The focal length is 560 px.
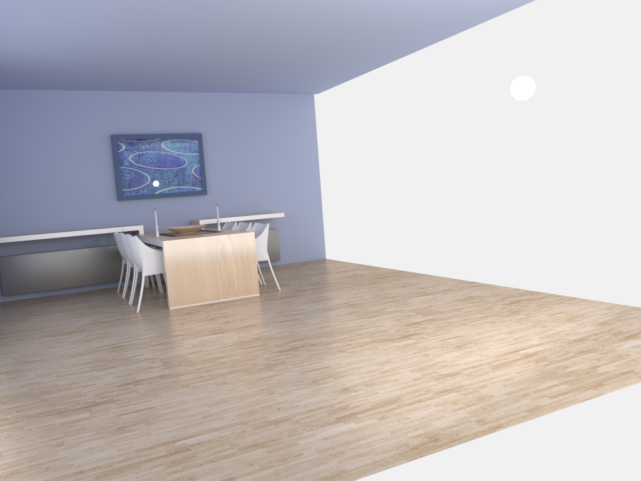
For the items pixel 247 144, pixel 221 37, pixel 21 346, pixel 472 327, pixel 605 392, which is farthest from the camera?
pixel 247 144

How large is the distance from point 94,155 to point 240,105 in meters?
2.26

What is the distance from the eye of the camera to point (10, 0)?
4159 mm

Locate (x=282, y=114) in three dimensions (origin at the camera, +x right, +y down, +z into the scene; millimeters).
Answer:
(-609, -1995, 8779)

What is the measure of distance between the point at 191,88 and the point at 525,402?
6.57 meters

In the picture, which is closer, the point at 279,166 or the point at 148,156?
the point at 148,156

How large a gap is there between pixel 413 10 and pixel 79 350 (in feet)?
13.5

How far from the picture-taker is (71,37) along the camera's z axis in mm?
5149

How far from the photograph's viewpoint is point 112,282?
774 cm

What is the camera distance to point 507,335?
12.8 ft

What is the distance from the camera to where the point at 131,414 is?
2.94m

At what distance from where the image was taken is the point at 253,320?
16.3ft

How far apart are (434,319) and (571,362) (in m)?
1.41

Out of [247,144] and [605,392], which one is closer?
[605,392]

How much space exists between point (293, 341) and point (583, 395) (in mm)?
2075

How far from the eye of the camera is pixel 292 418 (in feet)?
8.97

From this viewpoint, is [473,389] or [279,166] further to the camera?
[279,166]

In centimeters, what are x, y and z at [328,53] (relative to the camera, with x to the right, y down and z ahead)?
(10, -217, 645)

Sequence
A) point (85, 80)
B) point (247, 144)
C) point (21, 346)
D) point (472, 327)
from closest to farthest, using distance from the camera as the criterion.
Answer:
point (472, 327)
point (21, 346)
point (85, 80)
point (247, 144)

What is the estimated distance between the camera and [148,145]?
7.81m

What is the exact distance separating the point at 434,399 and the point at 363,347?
1073 millimetres

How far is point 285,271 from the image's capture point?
317 inches

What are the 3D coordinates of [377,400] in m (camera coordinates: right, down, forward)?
(0.29, 0.83, 2.88)
